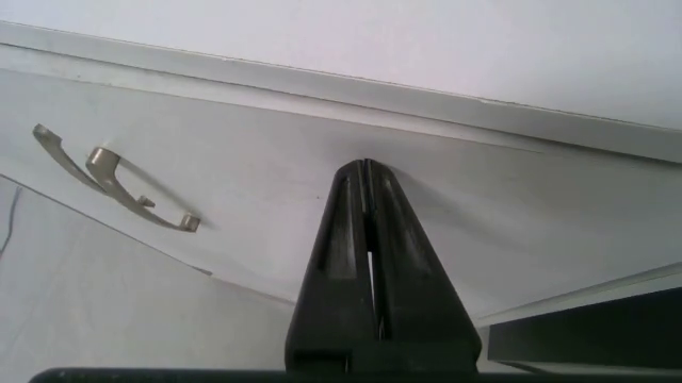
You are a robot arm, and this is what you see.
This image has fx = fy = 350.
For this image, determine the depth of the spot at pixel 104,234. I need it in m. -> 1.063m.
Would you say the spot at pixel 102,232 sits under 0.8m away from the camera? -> No.
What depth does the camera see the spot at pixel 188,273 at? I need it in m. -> 1.003m.
